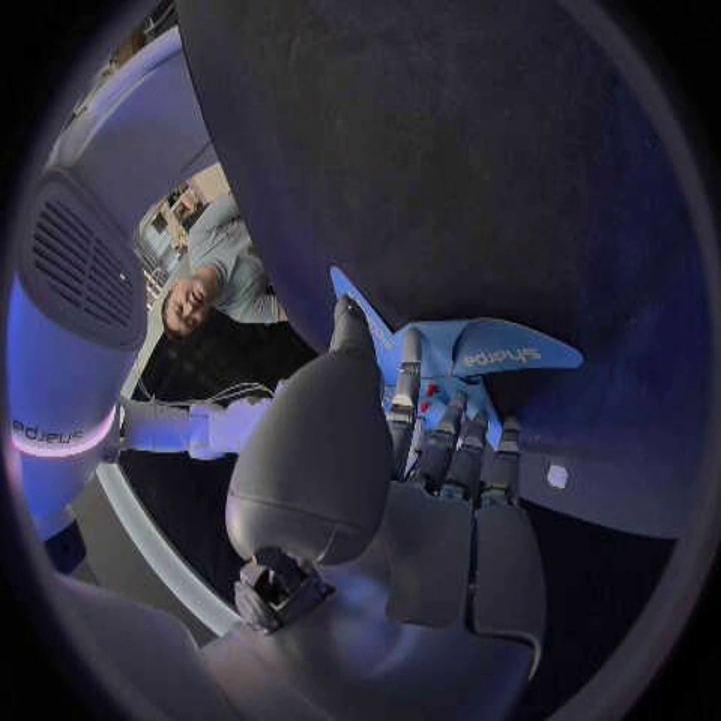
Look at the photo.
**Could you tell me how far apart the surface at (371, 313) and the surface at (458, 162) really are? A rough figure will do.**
About 13 centimetres

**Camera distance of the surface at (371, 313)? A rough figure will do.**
About 19 centimetres

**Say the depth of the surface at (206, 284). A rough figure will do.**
About 56 centimetres

